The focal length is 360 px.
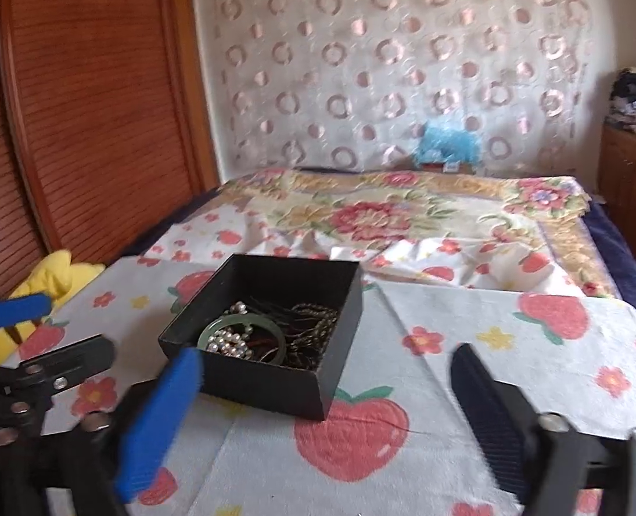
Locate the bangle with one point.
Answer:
(240, 328)

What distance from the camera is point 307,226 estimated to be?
114.2cm

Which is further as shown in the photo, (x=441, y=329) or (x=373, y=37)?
(x=373, y=37)

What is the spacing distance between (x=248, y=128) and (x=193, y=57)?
621 millimetres

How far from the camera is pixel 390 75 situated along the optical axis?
5.920ft

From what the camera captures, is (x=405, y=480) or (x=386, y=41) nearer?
(x=405, y=480)

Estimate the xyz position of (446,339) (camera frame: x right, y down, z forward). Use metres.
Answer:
(0.110, 0.070, 0.288)

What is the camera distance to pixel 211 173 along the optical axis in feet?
7.473

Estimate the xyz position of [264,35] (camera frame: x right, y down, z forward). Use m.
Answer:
(-0.330, -1.350, 1.852)

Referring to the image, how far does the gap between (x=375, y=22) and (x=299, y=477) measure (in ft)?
6.824

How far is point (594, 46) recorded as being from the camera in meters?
1.273

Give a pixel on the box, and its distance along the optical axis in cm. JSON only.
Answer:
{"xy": [269, 374], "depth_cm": 22.0}

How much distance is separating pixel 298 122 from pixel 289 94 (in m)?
0.187

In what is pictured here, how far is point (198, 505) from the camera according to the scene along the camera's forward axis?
0.181 meters

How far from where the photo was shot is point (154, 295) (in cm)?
39.9

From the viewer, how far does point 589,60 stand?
1327mm

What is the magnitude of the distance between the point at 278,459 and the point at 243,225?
3.164 ft

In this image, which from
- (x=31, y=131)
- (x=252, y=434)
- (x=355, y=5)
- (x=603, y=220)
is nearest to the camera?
(x=252, y=434)

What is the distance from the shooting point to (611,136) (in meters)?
1.397
